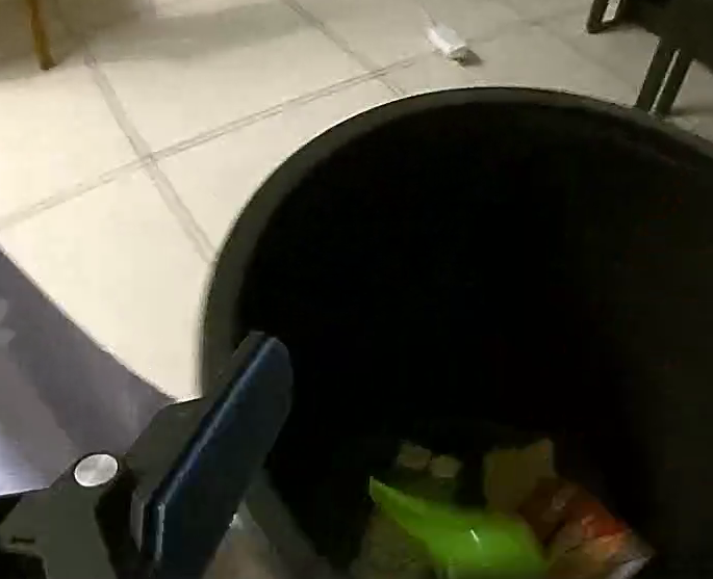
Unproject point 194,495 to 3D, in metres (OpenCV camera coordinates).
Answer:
(-0.024, 0.030, 0.088)

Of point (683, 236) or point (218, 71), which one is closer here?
point (683, 236)

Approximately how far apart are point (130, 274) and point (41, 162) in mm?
410

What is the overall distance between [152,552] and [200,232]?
121.1 cm

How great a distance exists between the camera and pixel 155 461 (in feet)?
0.288

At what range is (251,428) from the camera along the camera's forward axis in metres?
0.106

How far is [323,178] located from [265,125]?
1.249 m

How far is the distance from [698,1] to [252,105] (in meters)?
1.077

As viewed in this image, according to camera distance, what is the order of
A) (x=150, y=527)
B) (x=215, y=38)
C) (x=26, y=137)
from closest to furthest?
(x=150, y=527), (x=26, y=137), (x=215, y=38)

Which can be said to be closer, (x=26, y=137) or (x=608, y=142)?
(x=608, y=142)

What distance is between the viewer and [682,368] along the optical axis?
0.341 m

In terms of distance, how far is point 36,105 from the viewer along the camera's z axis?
1.436 m

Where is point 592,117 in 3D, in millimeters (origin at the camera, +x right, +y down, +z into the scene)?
(117, -85, 299)

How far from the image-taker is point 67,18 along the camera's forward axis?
67.02 inches

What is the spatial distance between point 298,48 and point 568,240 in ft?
4.943

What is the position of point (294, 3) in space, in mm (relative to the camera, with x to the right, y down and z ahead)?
(-223, -858, 1841)

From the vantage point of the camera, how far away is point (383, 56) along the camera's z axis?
5.541ft

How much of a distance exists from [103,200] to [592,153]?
1.171 m

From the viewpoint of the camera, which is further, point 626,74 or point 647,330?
point 626,74

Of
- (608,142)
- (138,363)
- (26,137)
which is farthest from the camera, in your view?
(26,137)

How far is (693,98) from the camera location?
172.6cm

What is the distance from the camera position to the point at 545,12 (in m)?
1.962

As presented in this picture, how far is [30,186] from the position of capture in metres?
1.274
